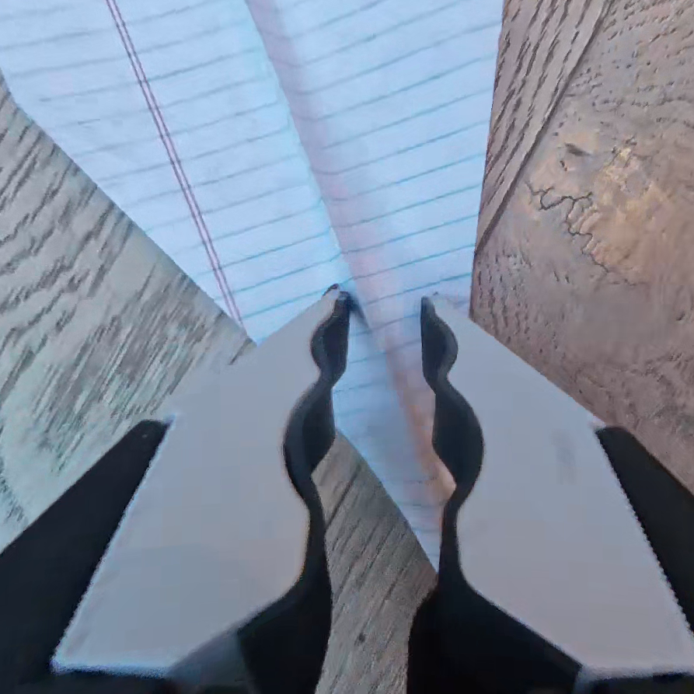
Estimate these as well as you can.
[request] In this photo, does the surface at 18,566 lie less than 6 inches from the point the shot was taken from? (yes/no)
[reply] Yes
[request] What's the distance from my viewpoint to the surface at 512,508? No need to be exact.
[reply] About 3 inches
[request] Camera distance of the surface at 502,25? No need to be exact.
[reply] About 6 inches
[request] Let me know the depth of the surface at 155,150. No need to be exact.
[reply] About 6 inches
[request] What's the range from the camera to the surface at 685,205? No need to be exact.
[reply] About 6 inches
